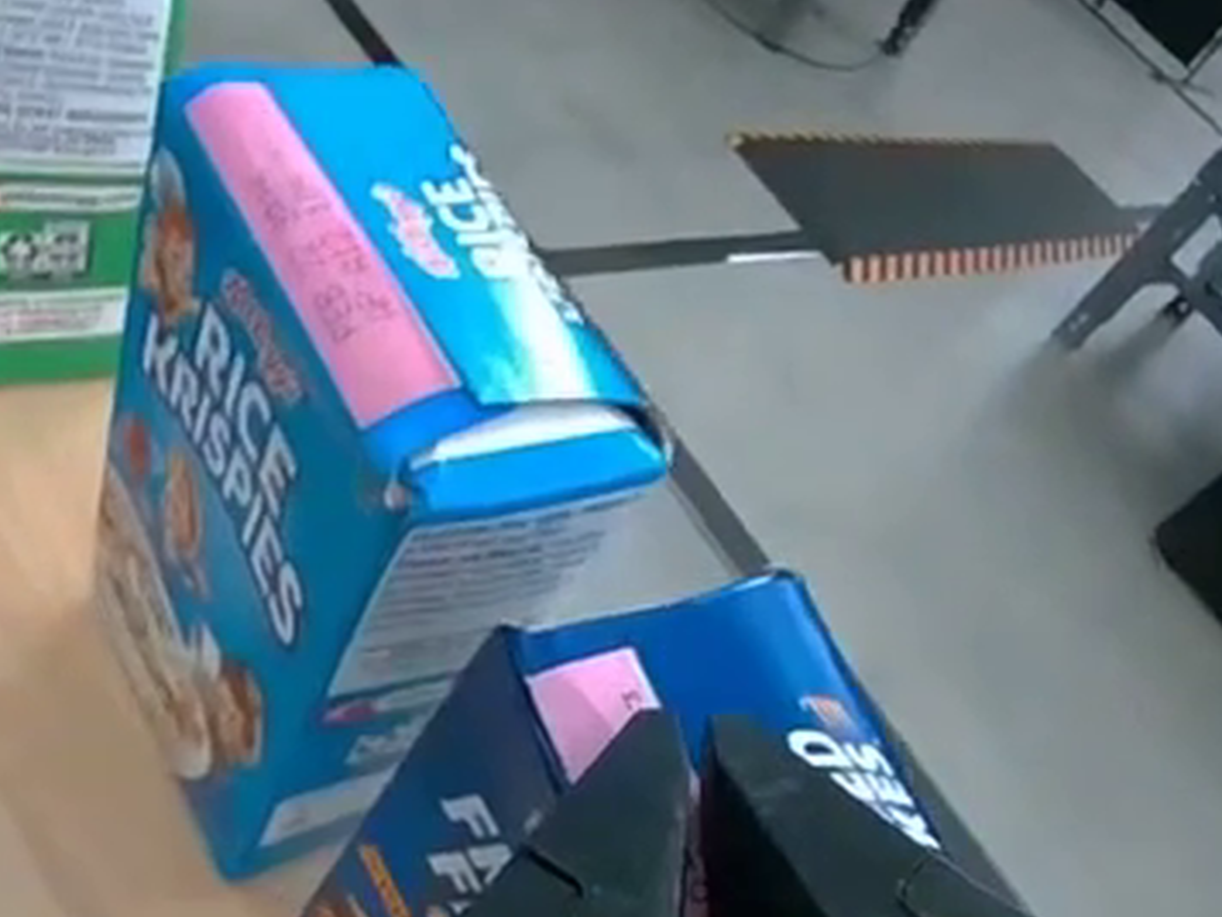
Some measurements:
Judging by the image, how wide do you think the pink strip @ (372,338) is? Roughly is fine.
1 cm
